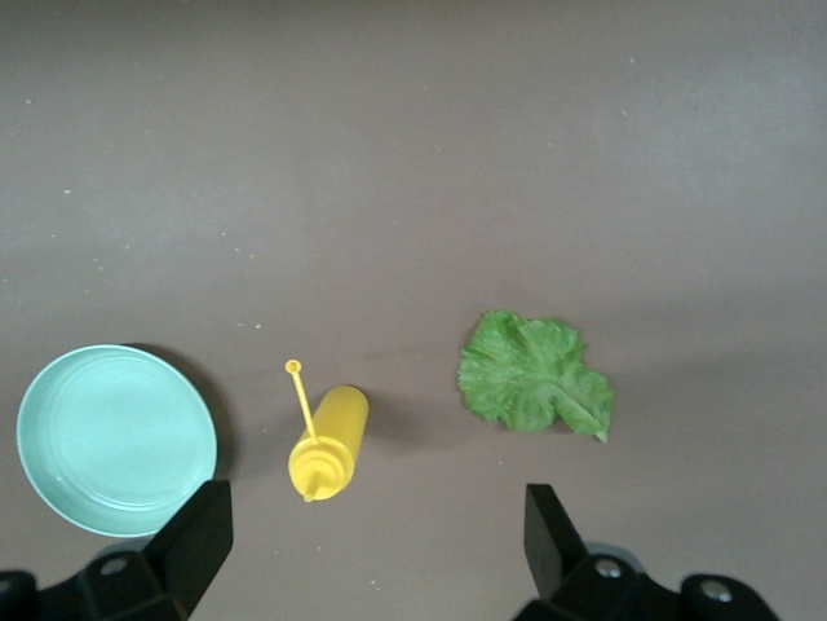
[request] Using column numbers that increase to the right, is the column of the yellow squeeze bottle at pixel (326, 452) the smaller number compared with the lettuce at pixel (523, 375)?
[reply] Yes.
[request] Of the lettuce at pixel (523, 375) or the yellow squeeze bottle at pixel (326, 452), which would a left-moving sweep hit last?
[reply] The yellow squeeze bottle.
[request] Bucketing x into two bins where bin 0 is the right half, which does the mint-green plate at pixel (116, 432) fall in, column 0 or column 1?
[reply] Column 1.
